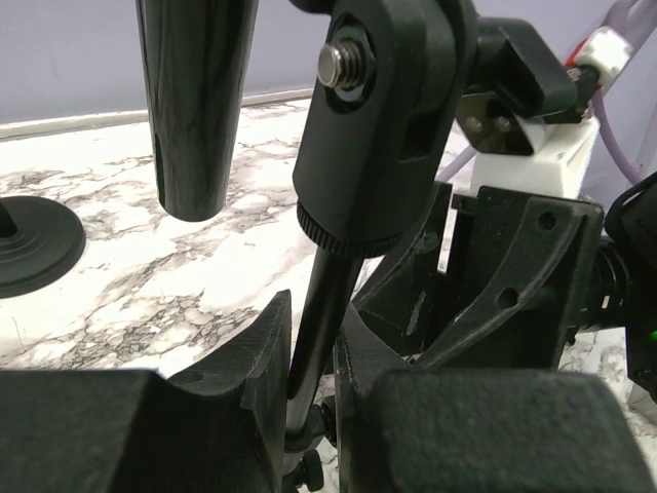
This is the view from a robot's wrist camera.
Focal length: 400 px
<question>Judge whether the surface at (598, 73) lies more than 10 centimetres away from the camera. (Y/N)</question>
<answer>Y</answer>
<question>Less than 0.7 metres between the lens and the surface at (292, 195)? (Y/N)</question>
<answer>Y</answer>
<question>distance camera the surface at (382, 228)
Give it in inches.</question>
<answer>Roughly 2.9 inches from the viewpoint.</answer>
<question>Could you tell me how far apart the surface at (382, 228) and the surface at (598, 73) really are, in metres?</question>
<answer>Approximately 0.150 metres.</answer>
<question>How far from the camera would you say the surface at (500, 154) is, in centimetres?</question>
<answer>Somewhere near 18.5 centimetres.</answer>
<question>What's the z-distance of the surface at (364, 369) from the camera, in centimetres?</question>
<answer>Depth: 7.9 centimetres.</answer>
